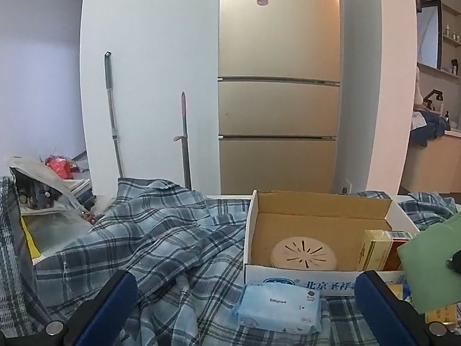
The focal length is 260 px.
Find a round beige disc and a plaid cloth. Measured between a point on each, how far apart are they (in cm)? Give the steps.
Round beige disc: pixel (294, 253), depth: about 31.1 cm
Plaid cloth: pixel (181, 238), depth: about 33.1 cm
Offset in the image plane: about 14.4 cm
Depth offset = 33.1 - 31.1 = 2.0 cm
Distance = sqrt(offset in the image plane^2 + depth offset^2) = sqrt(14.4^2 + 2.0^2) = 14.5 cm
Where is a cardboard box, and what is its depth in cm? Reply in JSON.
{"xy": [337, 220], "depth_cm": 41.0}
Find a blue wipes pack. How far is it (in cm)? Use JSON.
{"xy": [278, 307], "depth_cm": 22.2}
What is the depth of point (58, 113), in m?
2.52
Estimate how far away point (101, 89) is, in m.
1.39
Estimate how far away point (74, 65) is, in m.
2.61
